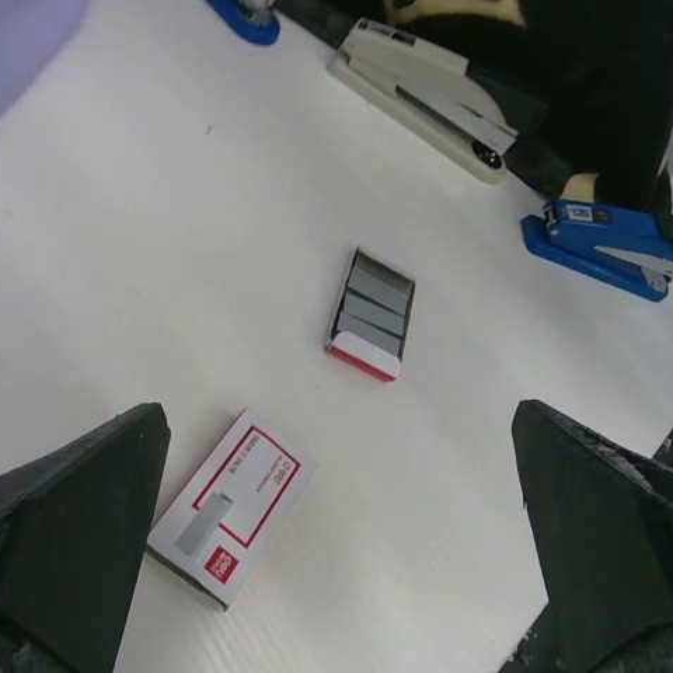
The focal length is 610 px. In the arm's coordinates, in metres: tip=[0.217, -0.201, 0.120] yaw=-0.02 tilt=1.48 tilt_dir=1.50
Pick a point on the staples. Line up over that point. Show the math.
Staples: pixel (370, 311)
Spot straight below the gripper: (219, 524)
Error right in the image ≈ 0.069 m
Error up in the image ≈ 0.121 m
Image right, in the arm's axes = (cos(yaw), sin(yaw)) = (cos(-0.02), sin(-0.02)) = (1.000, -0.020)
Image up, in the arm's axes = (-sin(yaw), cos(yaw)) = (0.020, 1.000)
Move = error right * image right + error up * image up = 0.069 * (1.000, -0.020) + 0.121 * (0.020, 1.000) = (0.071, 0.120) m
Target = tip + move = (0.217, -0.201) + (0.071, 0.120) = (0.288, -0.081) m
Distance to move = sqrt(0.071^2 + 0.120^2) = 0.139 m
Lined up to begin with (within 0.02 m)? 0.139 >= 0.02, so no
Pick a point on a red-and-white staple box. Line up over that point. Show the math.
Red-and-white staple box: pixel (230, 505)
Spot straight below the gripper: (219, 524)
Error right in the image ≈ 0.003 m
Error up in the image ≈ 0.008 m
Image right, in the arm's axes = (cos(yaw), sin(yaw)) = (cos(-0.02), sin(-0.02)) = (1.000, -0.020)
Image up, in the arm's axes = (-sin(yaw), cos(yaw)) = (0.020, 1.000)
Move = error right * image right + error up * image up = 0.003 * (1.000, -0.020) + 0.008 * (0.020, 1.000) = (0.003, 0.008) m
Target = tip + move = (0.217, -0.201) + (0.003, 0.008) = (0.220, -0.193) m
Distance to move = sqrt(0.003^2 + 0.008^2) = 0.009 m
Lined up to begin with (within 0.02 m)? 0.009 < 0.02, so yes
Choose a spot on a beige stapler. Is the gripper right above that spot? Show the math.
Beige stapler: pixel (424, 98)
Spot straight below the gripper: (219, 524)
Error right in the image ≈ 0.109 m
Error up in the image ≈ 0.309 m
Image right, in the arm's axes = (cos(yaw), sin(yaw)) = (cos(-0.02), sin(-0.02)) = (1.000, -0.020)
Image up, in the arm's axes = (-sin(yaw), cos(yaw)) = (0.020, 1.000)
Move = error right * image right + error up * image up = 0.109 * (1.000, -0.020) + 0.309 * (0.020, 1.000) = (0.115, 0.307) m
Target = tip + move = (0.217, -0.201) + (0.115, 0.307) = (0.332, 0.106) m
Distance to move = sqrt(0.115^2 + 0.307^2) = 0.328 m
Lined up (within 0.02 m)? 0.328 >= 0.02, so no
